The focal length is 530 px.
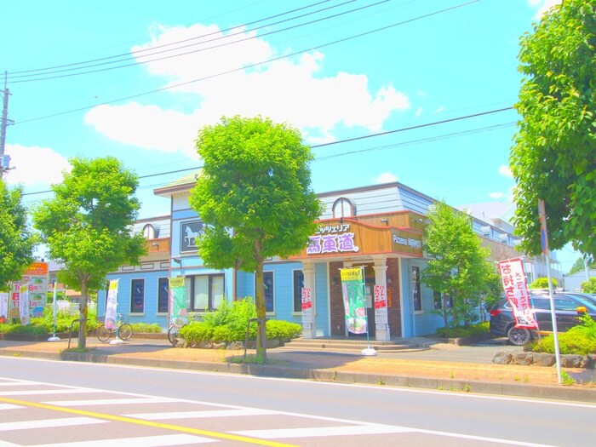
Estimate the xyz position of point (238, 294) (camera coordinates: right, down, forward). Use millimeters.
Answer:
(-2640, 3152, 23844)

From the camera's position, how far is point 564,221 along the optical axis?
1055 cm

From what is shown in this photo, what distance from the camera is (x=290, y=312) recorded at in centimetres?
2236

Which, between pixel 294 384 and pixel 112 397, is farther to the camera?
pixel 294 384

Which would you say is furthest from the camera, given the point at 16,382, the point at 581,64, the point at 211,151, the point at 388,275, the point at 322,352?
the point at 388,275

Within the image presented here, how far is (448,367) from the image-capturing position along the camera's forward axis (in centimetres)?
1219

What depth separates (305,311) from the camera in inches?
784

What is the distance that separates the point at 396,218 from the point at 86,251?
11.0m

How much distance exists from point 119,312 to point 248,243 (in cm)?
1698

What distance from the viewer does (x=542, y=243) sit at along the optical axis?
10.2 meters

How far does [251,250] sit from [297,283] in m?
8.85

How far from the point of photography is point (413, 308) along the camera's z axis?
2005cm

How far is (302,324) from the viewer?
2039 cm

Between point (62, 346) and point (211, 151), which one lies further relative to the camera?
point (62, 346)

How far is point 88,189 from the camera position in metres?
17.3

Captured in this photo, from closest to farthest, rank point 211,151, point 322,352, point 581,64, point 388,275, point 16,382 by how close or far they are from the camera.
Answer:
1. point 581,64
2. point 16,382
3. point 211,151
4. point 322,352
5. point 388,275

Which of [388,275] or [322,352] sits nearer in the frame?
[322,352]

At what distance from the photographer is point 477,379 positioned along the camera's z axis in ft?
34.6

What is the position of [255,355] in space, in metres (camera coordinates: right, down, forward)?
(-1.18, 3.61, 14.61)

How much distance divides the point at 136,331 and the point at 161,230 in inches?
276

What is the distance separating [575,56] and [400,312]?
1211cm

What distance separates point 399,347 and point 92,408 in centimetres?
1127

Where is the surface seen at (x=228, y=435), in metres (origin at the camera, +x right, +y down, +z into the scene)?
(-0.82, 2.52, 6.35)
